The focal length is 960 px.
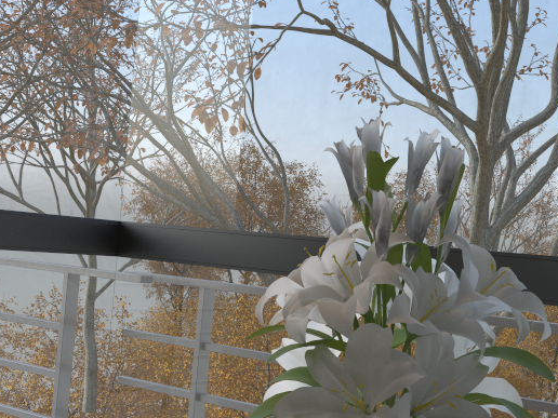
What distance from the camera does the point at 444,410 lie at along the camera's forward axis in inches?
54.0

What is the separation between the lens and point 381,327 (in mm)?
1366

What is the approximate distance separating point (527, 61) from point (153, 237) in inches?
83.9

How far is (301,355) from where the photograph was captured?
5.15ft

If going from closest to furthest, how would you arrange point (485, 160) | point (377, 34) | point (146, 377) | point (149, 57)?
point (377, 34) < point (149, 57) < point (485, 160) < point (146, 377)

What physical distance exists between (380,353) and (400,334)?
0.30 metres

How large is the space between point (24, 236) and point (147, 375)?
53.1m

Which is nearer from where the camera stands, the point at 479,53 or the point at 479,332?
the point at 479,332

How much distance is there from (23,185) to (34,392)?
174ft

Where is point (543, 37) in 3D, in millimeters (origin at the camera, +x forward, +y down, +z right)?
(3978, -719, 1106)

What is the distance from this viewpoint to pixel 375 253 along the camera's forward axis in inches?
55.2

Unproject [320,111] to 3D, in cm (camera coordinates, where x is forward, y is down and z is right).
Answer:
(467, -47, 20)

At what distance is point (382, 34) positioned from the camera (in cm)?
441

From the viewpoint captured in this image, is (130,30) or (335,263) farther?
(130,30)

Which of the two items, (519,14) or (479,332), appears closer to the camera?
(479,332)

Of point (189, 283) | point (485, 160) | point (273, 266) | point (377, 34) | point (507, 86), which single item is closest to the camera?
point (273, 266)

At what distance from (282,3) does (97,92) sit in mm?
9997

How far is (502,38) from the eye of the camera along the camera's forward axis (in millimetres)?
12229

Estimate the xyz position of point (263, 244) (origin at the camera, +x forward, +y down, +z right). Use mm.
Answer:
(2236, 83, -36)

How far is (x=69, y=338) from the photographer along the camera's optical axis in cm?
739

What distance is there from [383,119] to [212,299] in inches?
123

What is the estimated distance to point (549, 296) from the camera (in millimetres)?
1784

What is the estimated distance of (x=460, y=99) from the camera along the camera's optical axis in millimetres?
4207
